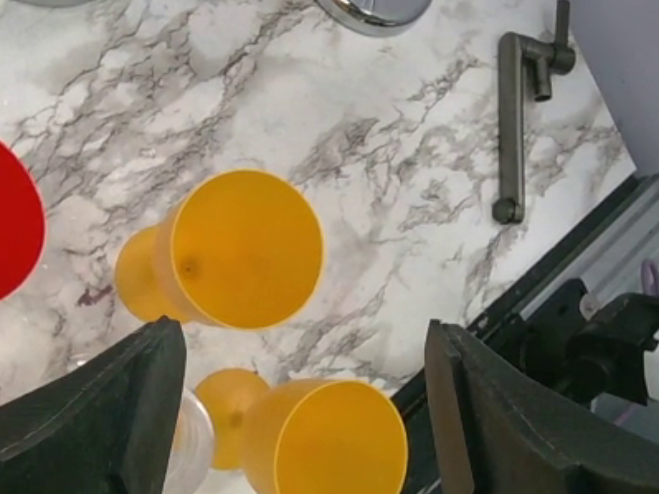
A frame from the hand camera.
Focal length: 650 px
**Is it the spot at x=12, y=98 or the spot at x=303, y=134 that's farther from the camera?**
The spot at x=303, y=134.

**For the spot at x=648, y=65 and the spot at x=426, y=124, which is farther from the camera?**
The spot at x=648, y=65.

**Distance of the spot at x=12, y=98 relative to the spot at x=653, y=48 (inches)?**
24.9 in.

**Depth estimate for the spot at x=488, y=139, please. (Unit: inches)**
25.4 in.

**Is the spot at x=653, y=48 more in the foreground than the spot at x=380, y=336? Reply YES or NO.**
NO.

